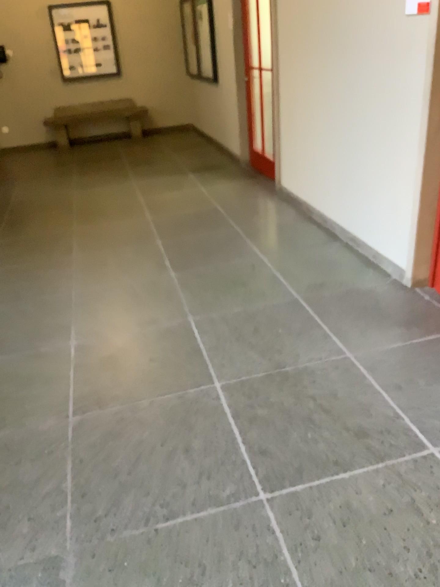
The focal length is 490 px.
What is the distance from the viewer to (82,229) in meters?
4.62

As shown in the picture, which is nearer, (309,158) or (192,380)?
(192,380)

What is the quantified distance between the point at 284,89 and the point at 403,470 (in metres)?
3.75

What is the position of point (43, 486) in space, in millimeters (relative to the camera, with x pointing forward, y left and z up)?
(1915, 681, -772)

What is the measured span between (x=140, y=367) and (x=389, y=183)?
1889 mm

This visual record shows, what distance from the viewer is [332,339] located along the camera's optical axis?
2.65 meters

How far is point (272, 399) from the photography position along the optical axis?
2.26m

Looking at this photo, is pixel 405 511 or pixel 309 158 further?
pixel 309 158

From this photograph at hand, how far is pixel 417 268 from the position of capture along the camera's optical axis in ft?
9.80

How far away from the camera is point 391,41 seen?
281 centimetres

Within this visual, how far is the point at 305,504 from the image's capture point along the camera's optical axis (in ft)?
5.70

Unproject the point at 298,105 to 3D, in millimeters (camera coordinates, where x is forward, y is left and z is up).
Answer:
(4340, -695, 1598)

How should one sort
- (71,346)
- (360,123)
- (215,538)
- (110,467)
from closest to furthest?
(215,538) < (110,467) < (71,346) < (360,123)

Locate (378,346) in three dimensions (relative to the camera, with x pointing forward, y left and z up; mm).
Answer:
(2555, -824, -306)

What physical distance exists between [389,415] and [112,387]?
130 centimetres

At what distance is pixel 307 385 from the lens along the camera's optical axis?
2328 mm

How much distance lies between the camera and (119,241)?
4.27 m

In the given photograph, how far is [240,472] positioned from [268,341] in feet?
3.00

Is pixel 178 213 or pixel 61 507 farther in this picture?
pixel 178 213

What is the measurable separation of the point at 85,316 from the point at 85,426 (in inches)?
40.9

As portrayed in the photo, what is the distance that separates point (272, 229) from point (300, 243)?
0.39 meters

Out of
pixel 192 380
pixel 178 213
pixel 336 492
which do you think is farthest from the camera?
pixel 178 213

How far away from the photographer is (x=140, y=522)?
1737 millimetres
